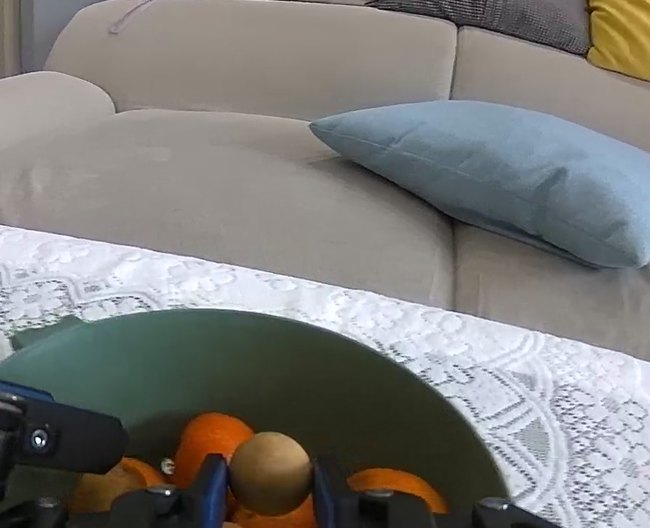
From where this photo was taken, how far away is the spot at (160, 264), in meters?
0.44 m
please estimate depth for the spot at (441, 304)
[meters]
0.50 m
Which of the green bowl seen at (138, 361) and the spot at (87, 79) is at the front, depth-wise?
The green bowl seen at (138, 361)
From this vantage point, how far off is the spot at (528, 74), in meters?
1.03 m
